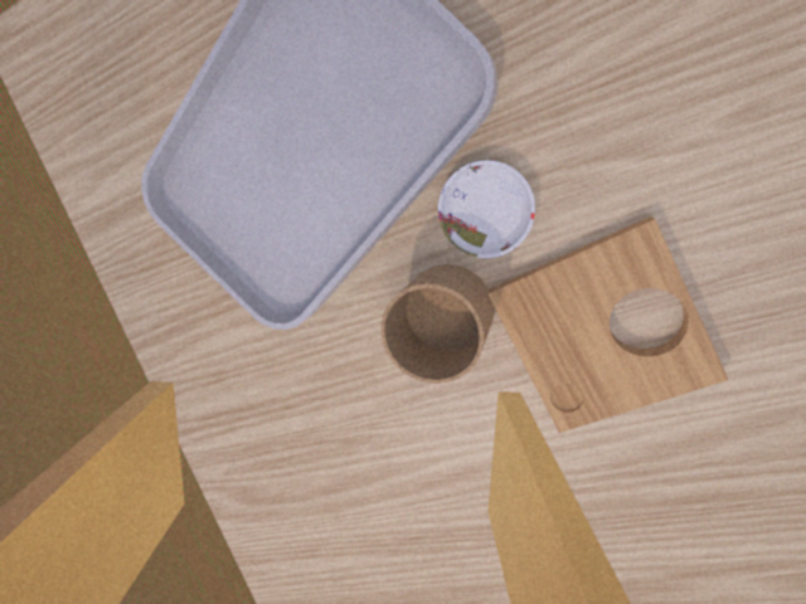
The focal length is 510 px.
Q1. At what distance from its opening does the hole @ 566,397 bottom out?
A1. about 0.3 cm

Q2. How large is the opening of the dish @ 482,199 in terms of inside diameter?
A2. about 5.6 cm

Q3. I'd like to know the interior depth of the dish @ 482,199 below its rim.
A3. about 1.0 cm

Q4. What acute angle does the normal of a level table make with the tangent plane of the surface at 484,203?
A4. about 90°

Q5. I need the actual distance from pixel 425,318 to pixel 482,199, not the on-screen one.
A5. about 9.1 cm

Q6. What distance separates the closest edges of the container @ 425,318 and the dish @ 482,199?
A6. about 1.2 cm

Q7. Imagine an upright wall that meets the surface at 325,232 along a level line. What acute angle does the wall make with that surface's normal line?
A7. about 0°

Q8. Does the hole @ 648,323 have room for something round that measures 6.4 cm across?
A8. no

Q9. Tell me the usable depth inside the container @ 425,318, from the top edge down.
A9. about 4.8 cm

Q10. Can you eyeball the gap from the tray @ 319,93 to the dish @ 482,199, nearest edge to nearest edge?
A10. about 0.9 cm

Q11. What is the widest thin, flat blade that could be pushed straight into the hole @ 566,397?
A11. about 2.1 cm

